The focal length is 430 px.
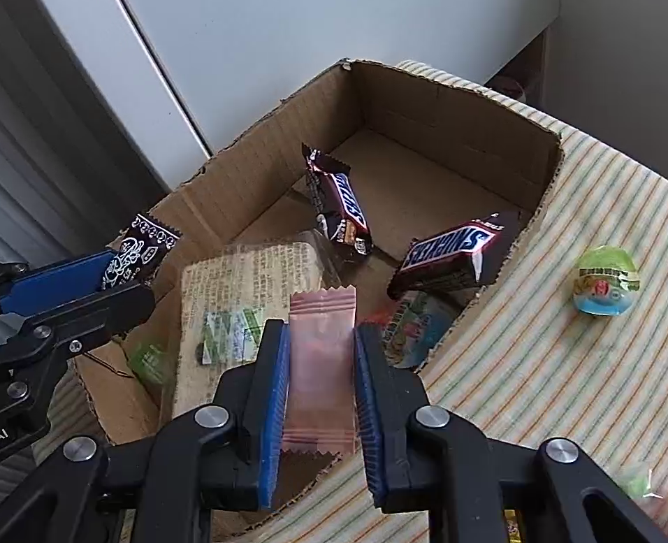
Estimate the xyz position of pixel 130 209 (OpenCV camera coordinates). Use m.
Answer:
(-0.211, -0.061, 0.408)

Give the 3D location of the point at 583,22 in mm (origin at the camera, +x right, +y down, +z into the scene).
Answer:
(414, -388, 525)

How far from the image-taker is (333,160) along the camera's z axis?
27.7cm

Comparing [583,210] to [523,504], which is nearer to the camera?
[523,504]

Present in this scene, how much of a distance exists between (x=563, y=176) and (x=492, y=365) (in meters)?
0.138

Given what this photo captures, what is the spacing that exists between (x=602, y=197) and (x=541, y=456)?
0.232m

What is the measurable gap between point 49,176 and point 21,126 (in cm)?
5.9

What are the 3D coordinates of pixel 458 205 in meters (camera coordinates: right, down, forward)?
(0.078, -0.040, 0.259)

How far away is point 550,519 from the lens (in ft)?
0.188

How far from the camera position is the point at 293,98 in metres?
0.259

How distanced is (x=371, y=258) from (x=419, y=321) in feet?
0.201

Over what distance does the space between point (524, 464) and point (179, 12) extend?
27.3 cm

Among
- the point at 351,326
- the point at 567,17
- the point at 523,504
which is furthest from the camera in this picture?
the point at 567,17

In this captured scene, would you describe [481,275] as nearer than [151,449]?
No

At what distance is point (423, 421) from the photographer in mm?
79

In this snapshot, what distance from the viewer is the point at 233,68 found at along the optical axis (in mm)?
266

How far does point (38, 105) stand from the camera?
28.3 centimetres

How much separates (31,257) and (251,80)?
291mm

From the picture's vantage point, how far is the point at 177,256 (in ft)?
0.854

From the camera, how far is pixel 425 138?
276 millimetres

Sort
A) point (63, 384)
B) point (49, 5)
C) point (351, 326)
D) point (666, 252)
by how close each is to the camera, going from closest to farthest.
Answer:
point (351, 326), point (49, 5), point (666, 252), point (63, 384)

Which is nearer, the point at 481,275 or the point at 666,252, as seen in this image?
the point at 481,275

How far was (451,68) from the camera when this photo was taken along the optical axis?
43.8 cm
